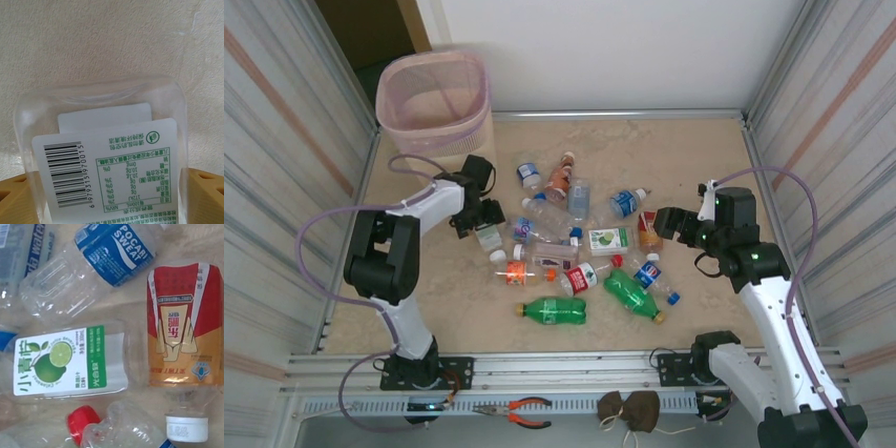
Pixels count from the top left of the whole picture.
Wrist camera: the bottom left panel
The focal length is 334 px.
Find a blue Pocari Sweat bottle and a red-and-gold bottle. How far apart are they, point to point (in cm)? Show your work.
Blue Pocari Sweat bottle: at (111, 251), depth ≈ 28.1 cm
Red-and-gold bottle: at (184, 323), depth ≈ 23.7 cm
Offset in the image plane ≈ 7.9 cm
Depth offset = 28.1 - 23.7 = 4.4 cm
Distance = sqrt(offset in the image plane^2 + depth offset^2) = sqrt(7.9^2 + 4.4^2) = 9.0 cm
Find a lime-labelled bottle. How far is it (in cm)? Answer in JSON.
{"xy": [56, 361], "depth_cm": 29.1}
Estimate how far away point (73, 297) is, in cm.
29.7
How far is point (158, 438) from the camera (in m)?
0.237
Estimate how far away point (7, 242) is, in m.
0.339
